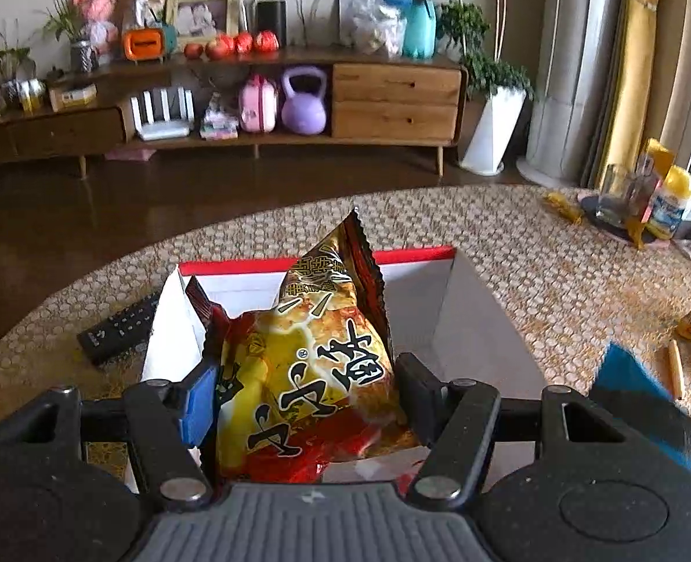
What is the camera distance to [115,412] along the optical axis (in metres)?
0.08

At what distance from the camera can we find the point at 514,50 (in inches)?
60.98

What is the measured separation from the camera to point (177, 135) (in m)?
1.59

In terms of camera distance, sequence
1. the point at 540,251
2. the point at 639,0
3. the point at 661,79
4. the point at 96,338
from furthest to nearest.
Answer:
the point at 661,79
the point at 639,0
the point at 540,251
the point at 96,338

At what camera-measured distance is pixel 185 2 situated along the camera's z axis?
57.67 inches

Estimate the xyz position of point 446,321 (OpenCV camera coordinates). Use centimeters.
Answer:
(8.1, 3.2, 34.1)

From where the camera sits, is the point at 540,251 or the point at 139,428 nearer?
the point at 139,428

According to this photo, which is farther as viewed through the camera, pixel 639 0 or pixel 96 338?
pixel 639 0

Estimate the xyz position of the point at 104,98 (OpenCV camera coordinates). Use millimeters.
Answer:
(-976, -739, 1464)

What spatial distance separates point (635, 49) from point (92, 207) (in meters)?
2.17

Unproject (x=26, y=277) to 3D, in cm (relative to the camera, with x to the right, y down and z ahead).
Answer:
(-102.4, 0.1, 113.1)

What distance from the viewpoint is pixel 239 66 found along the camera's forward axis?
1.55 meters

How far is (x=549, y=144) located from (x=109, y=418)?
6.227 feet

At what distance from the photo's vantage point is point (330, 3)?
5.098 feet

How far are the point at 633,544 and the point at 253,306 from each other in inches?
11.32

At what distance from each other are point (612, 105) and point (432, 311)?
5.198ft

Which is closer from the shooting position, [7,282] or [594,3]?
[7,282]

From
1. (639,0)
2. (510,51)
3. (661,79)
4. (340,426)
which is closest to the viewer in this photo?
(340,426)

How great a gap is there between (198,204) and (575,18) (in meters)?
1.61

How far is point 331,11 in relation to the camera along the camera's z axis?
1.58m

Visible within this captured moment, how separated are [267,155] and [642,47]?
5.338ft

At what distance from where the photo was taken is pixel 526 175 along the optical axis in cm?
174.8

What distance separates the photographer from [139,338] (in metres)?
0.35
